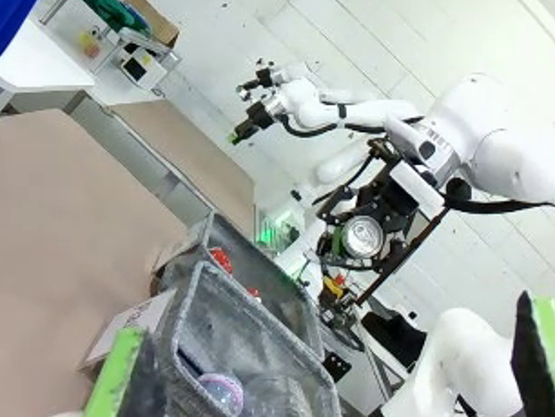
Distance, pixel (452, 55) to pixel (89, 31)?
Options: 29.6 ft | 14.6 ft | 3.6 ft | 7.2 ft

7.2 ft

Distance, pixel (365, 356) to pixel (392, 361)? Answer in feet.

0.3 ft

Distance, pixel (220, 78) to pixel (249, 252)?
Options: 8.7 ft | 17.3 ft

8.7 ft

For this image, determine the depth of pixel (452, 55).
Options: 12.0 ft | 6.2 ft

12.0 ft

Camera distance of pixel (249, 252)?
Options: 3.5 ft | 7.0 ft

3.5 ft

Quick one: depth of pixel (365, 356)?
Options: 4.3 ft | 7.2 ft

7.2 ft

